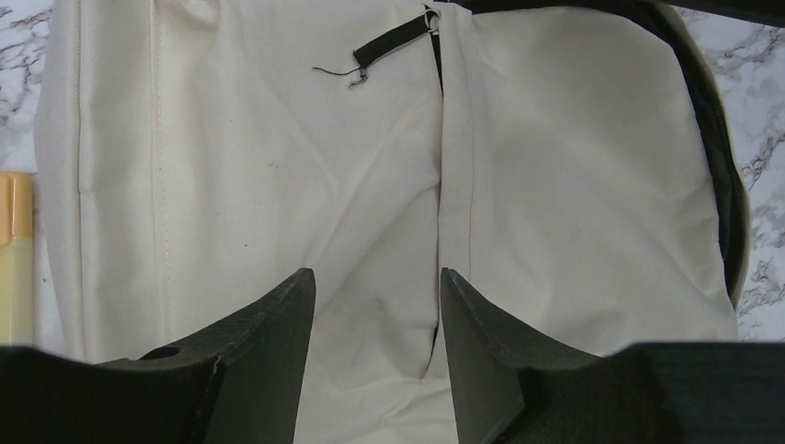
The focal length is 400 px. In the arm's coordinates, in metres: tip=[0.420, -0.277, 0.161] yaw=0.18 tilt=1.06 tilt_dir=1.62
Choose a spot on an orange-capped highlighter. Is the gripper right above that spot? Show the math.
Orange-capped highlighter: at (18, 332)
Spot straight below the gripper: (354, 282)
Offset right in the image ≈ -0.191 m
Offset up in the image ≈ -0.028 m
Image right, in the arm's axes = (cos(yaw), sin(yaw)) = (cos(0.18), sin(0.18)) = (0.984, 0.179)
Image up, in the arm's axes = (-sin(yaw), cos(yaw)) = (-0.179, 0.984)
Move = offset right × image right + offset up × image up = -0.191 × (0.984, 0.179) + (-0.028) × (-0.179, 0.984) = (-0.183, -0.062) m
Target = tip + move = (0.420, -0.277) + (-0.183, -0.062) = (0.237, -0.339) m
Distance to move = √((-0.183)² + (-0.062)²) = 0.193 m
Lined up (within 0.02 m)? 0.193 ≥ 0.02, so no
